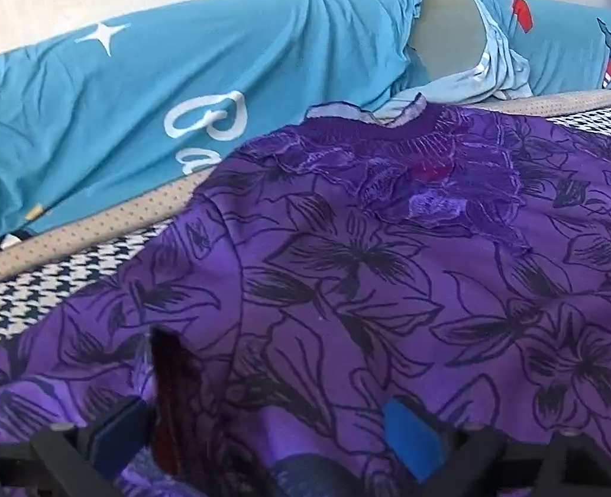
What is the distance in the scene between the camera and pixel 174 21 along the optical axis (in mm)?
357

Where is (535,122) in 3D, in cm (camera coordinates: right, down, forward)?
(25.3, -14.3, 42.5)

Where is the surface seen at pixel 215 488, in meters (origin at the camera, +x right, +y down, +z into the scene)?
(-0.036, 0.098, 0.159)

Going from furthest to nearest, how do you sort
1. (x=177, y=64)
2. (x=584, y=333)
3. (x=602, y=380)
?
(x=177, y=64) > (x=584, y=333) > (x=602, y=380)

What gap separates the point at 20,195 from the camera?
12.69 inches

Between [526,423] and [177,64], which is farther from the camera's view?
[177,64]

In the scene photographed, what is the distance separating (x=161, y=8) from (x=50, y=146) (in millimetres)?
168

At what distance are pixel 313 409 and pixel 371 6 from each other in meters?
0.42

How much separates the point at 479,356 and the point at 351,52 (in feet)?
1.11

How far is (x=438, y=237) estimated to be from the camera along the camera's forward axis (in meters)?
0.29

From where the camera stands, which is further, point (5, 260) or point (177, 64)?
point (177, 64)

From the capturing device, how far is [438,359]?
209 mm

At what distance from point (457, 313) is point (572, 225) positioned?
0.478 ft

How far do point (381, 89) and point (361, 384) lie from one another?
344mm

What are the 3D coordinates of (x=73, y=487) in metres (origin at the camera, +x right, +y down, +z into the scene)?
(-0.041, 0.042, 0.063)

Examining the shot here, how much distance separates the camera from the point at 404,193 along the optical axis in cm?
32.8

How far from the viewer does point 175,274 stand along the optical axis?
0.25m

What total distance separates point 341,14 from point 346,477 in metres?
0.42

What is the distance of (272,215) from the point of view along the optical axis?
280 mm

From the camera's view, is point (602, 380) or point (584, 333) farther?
point (584, 333)

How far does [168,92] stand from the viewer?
1.191 feet

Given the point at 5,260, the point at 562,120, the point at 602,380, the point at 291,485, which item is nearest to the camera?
the point at 291,485

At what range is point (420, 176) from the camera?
0.34 metres
